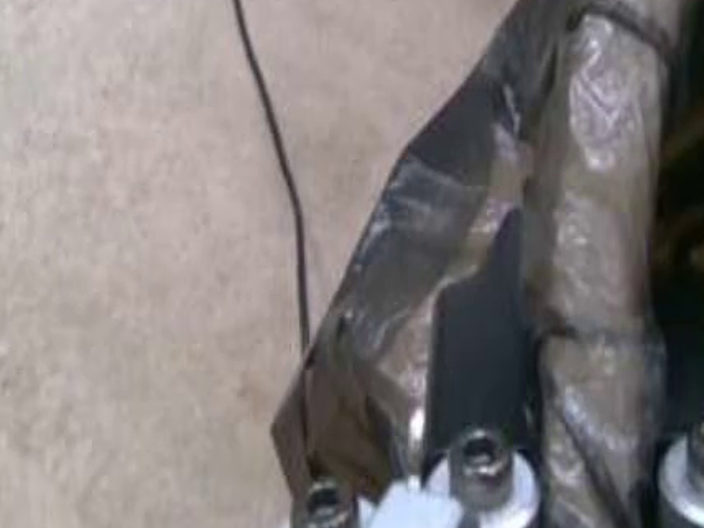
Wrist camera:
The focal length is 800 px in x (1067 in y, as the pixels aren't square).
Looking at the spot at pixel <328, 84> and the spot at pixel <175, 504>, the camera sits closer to the spot at pixel <175, 504>.
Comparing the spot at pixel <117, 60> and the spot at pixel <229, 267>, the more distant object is the spot at pixel <117, 60>.
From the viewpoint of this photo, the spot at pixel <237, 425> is 59.2 cm away.
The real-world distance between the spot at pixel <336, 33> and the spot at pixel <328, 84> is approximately 4.9 cm.
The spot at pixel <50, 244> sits 70.7 cm from the camera.
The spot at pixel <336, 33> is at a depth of 75.5 cm.
